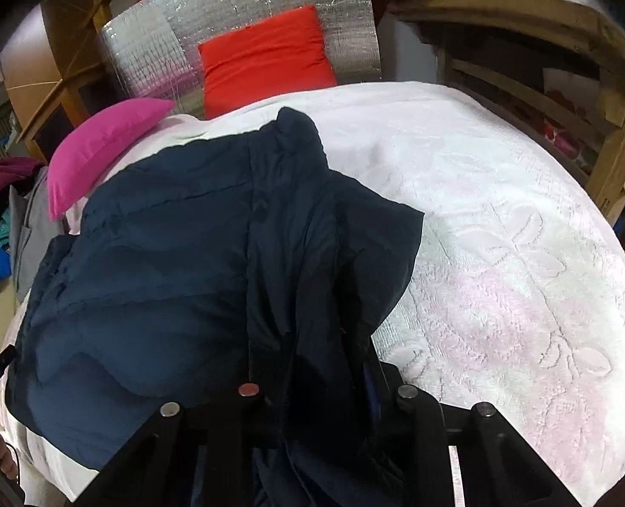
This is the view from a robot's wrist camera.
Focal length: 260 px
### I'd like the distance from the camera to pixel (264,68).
63.3 cm

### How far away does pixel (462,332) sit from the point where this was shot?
14.4 cm

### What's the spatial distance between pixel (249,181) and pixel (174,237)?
6.7 cm

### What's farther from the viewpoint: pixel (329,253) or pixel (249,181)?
pixel (249,181)

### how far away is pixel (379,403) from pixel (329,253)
8.1 cm

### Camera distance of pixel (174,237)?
16.7 cm

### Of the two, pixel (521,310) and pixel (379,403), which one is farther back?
pixel (521,310)

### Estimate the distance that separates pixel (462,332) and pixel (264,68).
81.2 cm

